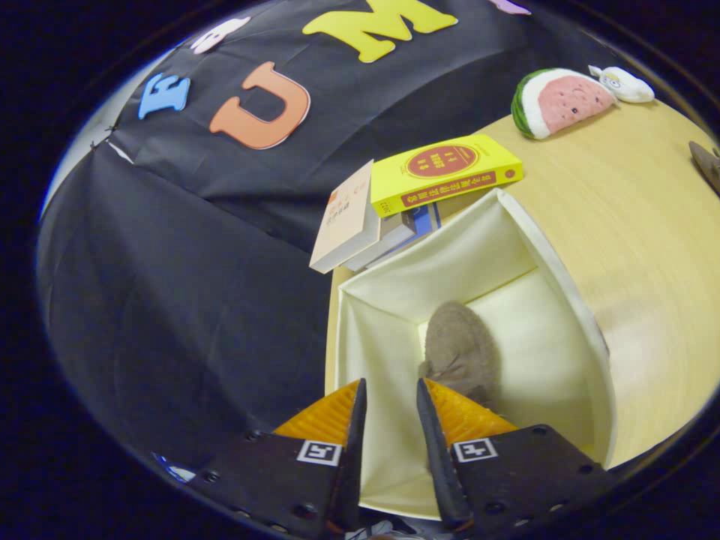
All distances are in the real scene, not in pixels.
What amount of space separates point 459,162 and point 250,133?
0.66 m

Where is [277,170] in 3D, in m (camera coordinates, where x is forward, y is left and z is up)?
(0.714, 0.290, 0.377)

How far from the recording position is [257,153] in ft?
2.17

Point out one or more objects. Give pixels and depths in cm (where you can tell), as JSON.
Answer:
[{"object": "yellow book", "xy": [446, 172], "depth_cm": 34.2}, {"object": "small white toy", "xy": [626, 84]}, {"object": "wooden table", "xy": [652, 240]}, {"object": "cream storage box", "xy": [561, 279], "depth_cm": 9.8}, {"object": "watermelon plush", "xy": [559, 101]}]

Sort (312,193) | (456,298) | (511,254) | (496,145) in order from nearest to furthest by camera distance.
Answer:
(511,254)
(456,298)
(496,145)
(312,193)

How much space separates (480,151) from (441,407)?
1.449 feet

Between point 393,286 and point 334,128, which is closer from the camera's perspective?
point 393,286

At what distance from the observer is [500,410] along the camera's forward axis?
0.581 ft

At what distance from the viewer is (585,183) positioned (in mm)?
213

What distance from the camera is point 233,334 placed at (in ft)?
2.38

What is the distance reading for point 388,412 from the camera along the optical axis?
0.19 metres

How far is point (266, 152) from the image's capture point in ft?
2.16

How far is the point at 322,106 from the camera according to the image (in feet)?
1.75

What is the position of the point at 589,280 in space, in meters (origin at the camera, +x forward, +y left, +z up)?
(0.174, -0.247, -0.013)

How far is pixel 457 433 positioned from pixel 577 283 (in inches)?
9.35

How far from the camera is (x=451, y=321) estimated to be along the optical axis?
0.25m

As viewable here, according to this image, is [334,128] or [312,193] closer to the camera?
[334,128]

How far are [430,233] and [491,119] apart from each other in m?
0.53
